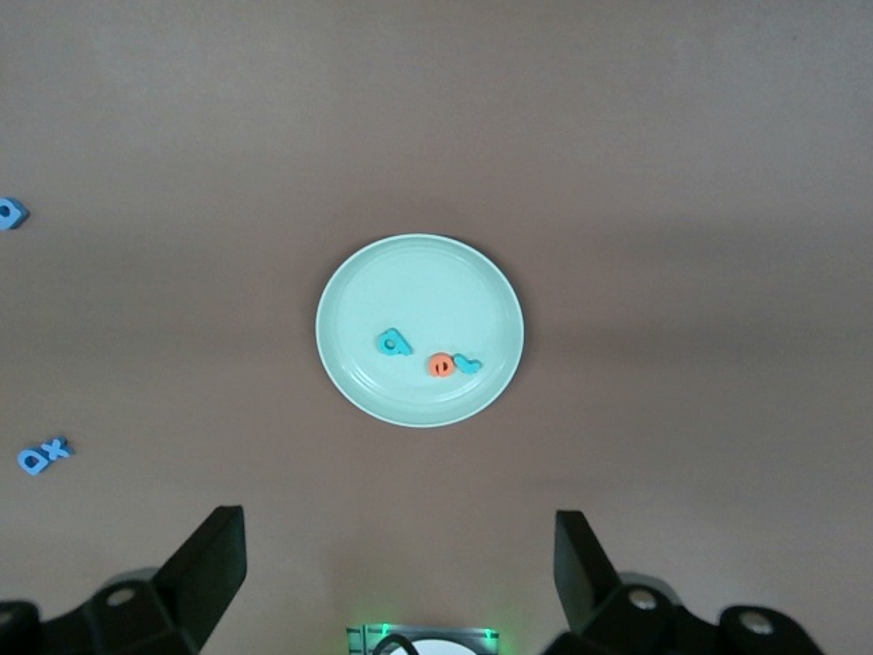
[request] What lateral correction lines the TCP up with the blue plate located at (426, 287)?
[reply] 0.1 cm to the right.
[request] Along the viewing direction, how far away is the blue plate?
[reply] Roughly 51.1 cm.
[request] I'd like to know the vertical offset, gripper frame, from my fingers' line to the blue plate.
[reply] 6.0 cm up.
